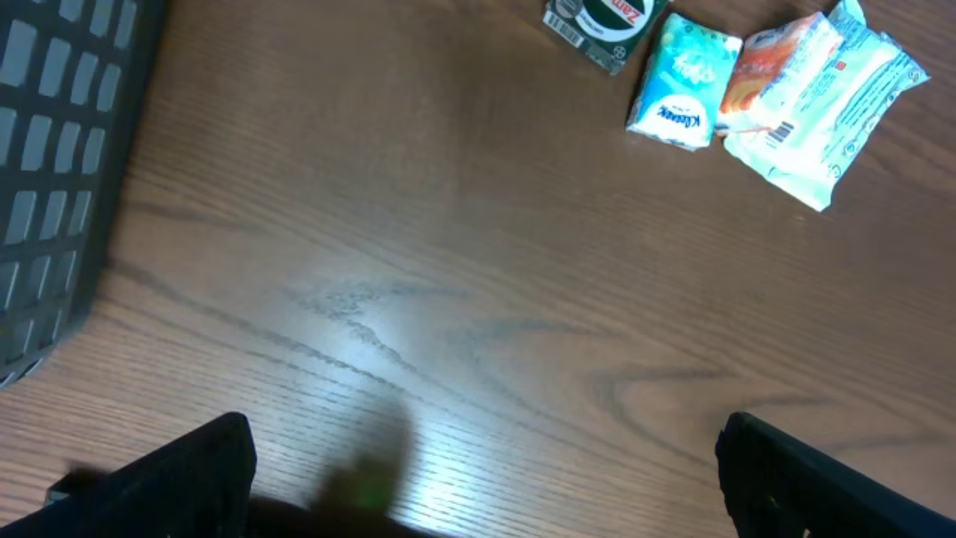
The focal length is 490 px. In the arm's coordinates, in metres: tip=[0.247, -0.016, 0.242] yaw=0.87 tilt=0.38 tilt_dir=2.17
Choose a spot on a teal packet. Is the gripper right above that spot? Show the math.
Teal packet: at (695, 54)
Going straight down, the gripper lands at: (441, 284)
Error right in the picture ~ 0.163 m
Error up in the picture ~ 0.154 m
Picture right, in the arm's axes = (cos(yaw), sin(yaw)) = (cos(0.87), sin(0.87)) = (0.645, 0.764)
Picture up, in the arm's axes = (-sin(yaw), cos(yaw)) = (-0.764, 0.645)
Move = error right * picture right + error up * picture up = 0.163 * (0.645, 0.764) + 0.154 * (-0.764, 0.645) = (-0.013, 0.224) m
Goal = tip + move = (0.247, -0.016) + (-0.013, 0.224) = (0.234, 0.208) m
Distance to move = sqrt((-0.013)**2 + 0.224**2) = 0.224 m
Lined up (within 0.02 m)? 0.224 >= 0.02, so no
